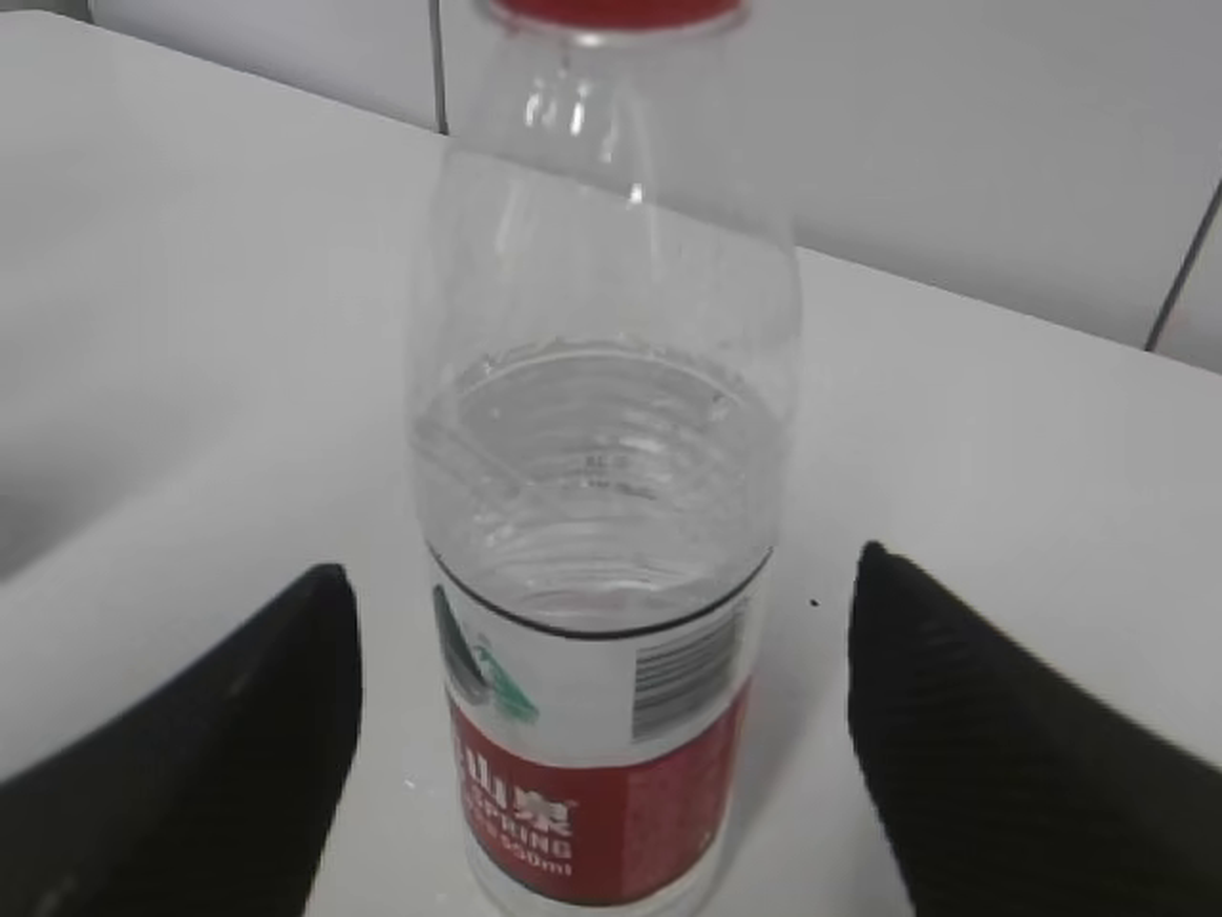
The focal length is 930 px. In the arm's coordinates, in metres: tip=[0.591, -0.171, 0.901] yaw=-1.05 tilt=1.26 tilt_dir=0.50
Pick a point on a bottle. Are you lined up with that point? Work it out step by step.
Bottle: at (596, 574)
Where the gripper would land if lowered vertically: (573, 885)
Error right in the image: about -0.001 m
Error up in the image: about 0.012 m
Image right, in the arm's axes = (cos(yaw), sin(yaw)) = (cos(-1.05), sin(-1.05)) = (0.498, -0.867)
Image up, in the arm's axes = (-sin(yaw), cos(yaw)) = (0.867, 0.498)
Move = error right * image right + error up * image up = -0.001 * (0.498, -0.867) + 0.012 * (0.867, 0.498) = (0.010, 0.007) m
New position = tip + move = (0.591, -0.171) + (0.010, 0.007) = (0.601, -0.164) m
Distance to move = sqrt(0.010^2 + 0.007^2) = 0.012 m
Lined up (within 0.02 m)? 0.012 < 0.02, so yes
